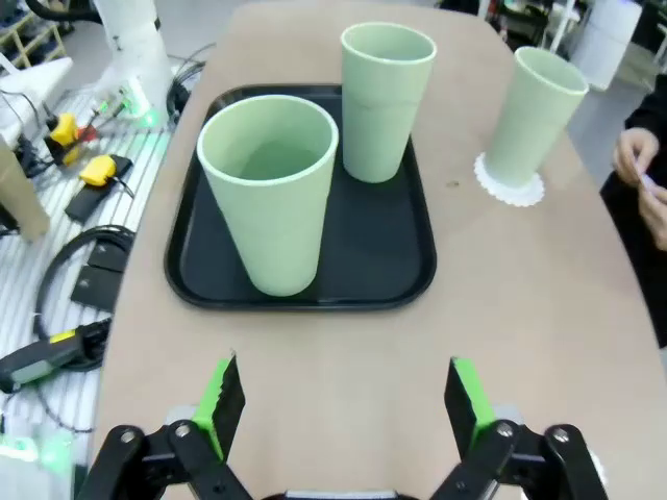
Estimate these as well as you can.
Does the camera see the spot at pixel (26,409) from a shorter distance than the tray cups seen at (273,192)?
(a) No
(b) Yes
a
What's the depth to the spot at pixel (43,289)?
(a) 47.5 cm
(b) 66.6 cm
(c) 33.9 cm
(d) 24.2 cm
a
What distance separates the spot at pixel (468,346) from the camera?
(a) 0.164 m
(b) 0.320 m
b
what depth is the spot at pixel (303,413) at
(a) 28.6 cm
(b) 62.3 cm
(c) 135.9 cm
a
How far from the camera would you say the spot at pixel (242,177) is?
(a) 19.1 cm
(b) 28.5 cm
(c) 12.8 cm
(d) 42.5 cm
b
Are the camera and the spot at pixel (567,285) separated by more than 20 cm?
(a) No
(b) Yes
b
